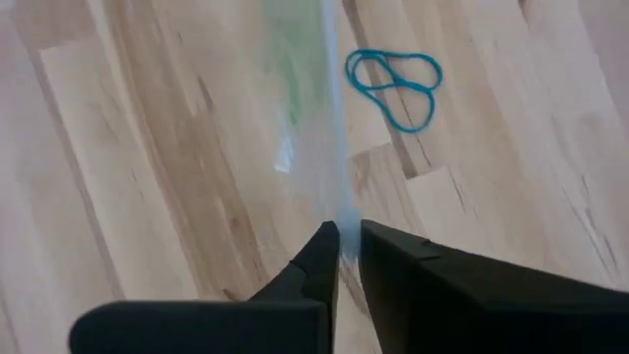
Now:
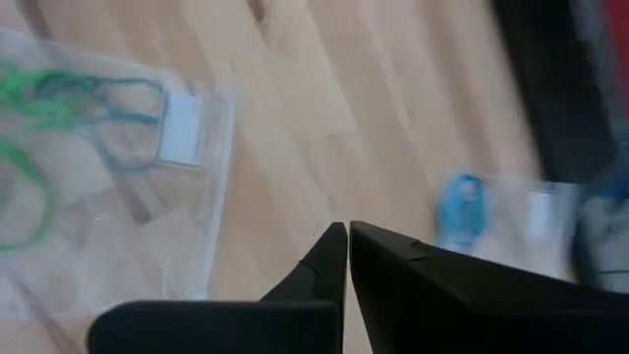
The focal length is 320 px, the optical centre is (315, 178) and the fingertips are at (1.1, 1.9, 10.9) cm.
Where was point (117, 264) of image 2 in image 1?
[387, 209]
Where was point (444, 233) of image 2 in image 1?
out of view
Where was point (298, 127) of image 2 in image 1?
[554, 105]
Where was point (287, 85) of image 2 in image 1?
[547, 62]
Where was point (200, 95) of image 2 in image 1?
[466, 72]
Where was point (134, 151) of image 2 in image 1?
[409, 115]
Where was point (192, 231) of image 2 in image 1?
[450, 191]
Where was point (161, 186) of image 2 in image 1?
[428, 147]
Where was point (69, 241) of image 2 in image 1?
[353, 184]
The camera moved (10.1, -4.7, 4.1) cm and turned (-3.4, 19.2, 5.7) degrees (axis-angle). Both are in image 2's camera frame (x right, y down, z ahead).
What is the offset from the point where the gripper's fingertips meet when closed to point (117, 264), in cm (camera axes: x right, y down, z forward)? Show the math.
Match in image 1: (387, 209)
Lens distortion: small
Without the rotation = (387, 209) rotated by (3.4, -19.2, -5.7) degrees = (280, 188)
Disparity in x = 280 − 117 = 163 px
Pixels from centre = 280 − 315 = -35 px
Depth = (focal length × move right − pixels from centre × move ahead) / disparity = (320 × 10.1 − (-35) × 4.1) / 163 = (3232 − (-143.5)) / 163 = 3375.5 / 163 = 20.7 cm
Right of the camera ≈ -13.0 cm
Down from the camera ≈ 5.6 cm
Offset = (right, down, depth) − fingertips = (-13.0, 5.6, 20.7) − (1.1, 1.9, 10.9) = (-14.1, 3.7, 9.8) cm
Is that point where the fingertips would close? no
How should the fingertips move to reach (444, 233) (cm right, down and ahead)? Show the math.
Match in image 1: out of view, so can't triangulate
Estimated depth ≈ 29.2 cm
Right of the camera ≈ 11.9 cm
Down from the camera ≈ 5.1 cm
Offset = (right, down, depth) − fingertips = (11.9, 5.1, 29.2) − (1.1, 1.9, 10.9) = (10.8, 3.2, 18.3) cm
Is that point where the fingertips would close? no
